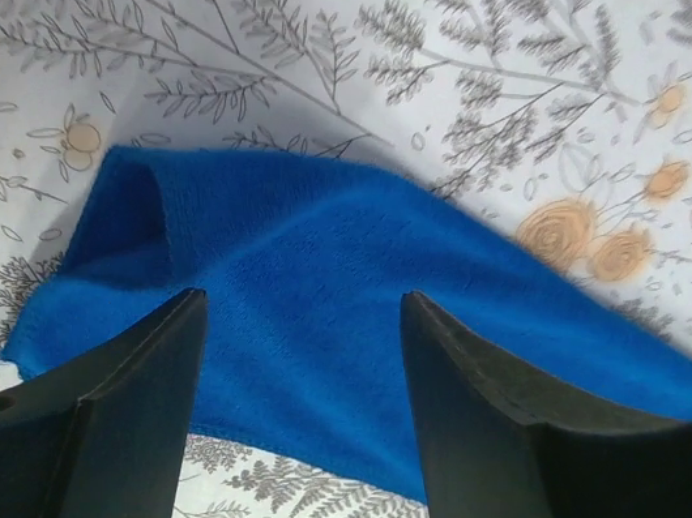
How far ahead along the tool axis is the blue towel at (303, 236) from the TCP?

Approximately 47mm

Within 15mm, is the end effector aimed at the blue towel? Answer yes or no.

No

